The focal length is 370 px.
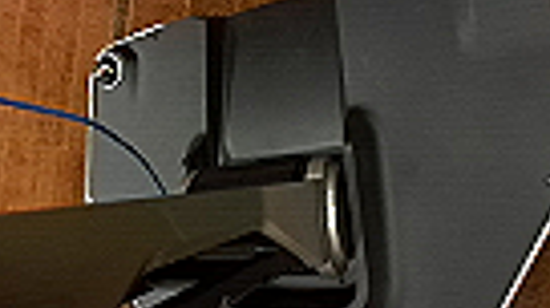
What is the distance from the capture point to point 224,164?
1.636 feet

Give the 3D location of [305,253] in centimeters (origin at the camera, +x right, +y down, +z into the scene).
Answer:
(2.5, 8.2, 29.9)

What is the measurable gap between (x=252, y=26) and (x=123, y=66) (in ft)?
0.675

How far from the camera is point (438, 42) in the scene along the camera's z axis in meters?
0.385

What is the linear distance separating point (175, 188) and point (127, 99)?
6.67 inches

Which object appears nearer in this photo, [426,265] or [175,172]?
[426,265]

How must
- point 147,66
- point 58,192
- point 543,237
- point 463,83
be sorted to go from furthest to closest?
point 58,192 > point 147,66 > point 463,83 > point 543,237

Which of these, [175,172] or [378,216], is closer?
[378,216]

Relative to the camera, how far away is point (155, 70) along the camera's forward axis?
1.798ft

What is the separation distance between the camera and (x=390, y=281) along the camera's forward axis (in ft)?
1.161

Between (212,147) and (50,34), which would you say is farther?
(50,34)

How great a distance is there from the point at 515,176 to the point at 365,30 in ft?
0.715

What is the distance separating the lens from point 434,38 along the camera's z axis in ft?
1.269

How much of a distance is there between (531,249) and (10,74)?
1.323 meters

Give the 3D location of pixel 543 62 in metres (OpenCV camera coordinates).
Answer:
(0.258, -0.087, 0.344)

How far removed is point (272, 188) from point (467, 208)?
201 mm

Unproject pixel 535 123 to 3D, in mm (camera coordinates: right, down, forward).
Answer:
(246, -29, 337)

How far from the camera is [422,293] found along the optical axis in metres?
0.344

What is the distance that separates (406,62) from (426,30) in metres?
0.041

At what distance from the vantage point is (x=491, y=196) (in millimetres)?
340

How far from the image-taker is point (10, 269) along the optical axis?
10.6cm

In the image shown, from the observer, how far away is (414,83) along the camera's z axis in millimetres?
386

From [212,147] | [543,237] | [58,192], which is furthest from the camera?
[58,192]
